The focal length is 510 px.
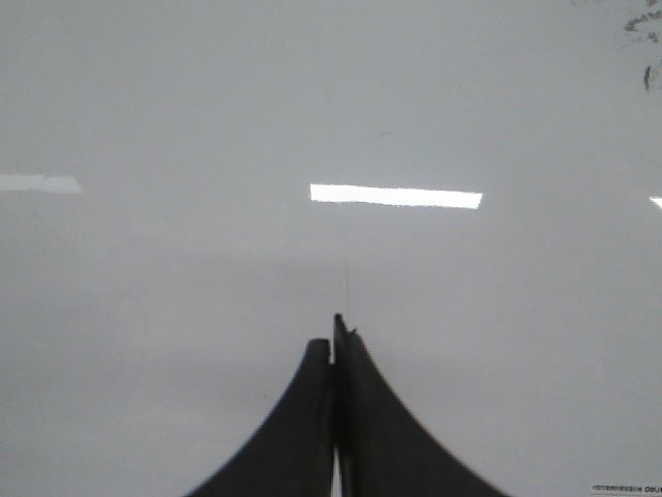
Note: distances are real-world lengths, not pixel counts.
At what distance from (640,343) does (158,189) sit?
0.297m

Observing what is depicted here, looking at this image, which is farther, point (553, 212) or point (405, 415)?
point (553, 212)

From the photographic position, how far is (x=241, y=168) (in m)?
0.314

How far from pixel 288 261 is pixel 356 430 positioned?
0.771ft

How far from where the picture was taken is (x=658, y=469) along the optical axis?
286 mm

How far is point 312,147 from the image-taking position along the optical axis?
0.312 meters

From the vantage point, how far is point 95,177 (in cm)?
32.1

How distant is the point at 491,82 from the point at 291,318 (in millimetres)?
187

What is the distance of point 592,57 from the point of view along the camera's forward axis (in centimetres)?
30.6

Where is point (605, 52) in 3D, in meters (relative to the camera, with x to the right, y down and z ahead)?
(0.165, -0.110, 0.306)

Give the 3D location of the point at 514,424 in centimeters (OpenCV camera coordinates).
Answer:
(10.7, 10.8, 29.5)

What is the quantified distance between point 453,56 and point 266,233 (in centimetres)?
15.6

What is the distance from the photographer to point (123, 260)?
0.318m

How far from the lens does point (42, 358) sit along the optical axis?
32.5cm

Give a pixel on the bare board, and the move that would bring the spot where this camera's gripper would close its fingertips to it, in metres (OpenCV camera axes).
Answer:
[156,104], offset (-0.109, -0.114, 0.202)

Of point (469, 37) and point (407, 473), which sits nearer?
point (407, 473)

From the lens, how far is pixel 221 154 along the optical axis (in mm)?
315
